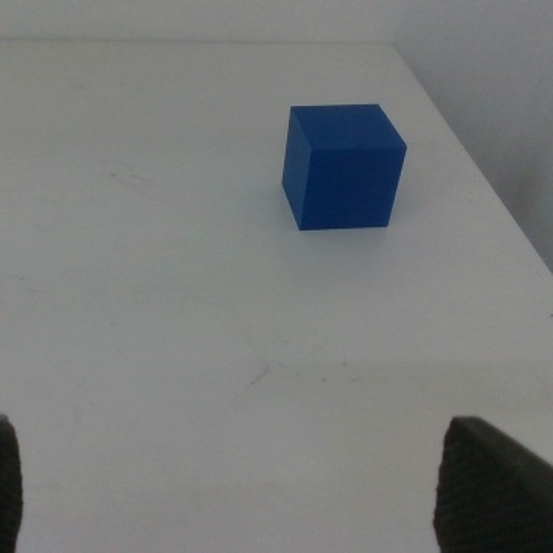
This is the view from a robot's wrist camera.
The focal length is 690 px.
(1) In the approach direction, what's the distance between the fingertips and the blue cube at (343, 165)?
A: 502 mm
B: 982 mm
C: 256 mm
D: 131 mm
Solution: C
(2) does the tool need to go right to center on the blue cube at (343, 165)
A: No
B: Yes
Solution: B
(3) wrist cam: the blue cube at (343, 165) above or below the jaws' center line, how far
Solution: 4 mm up
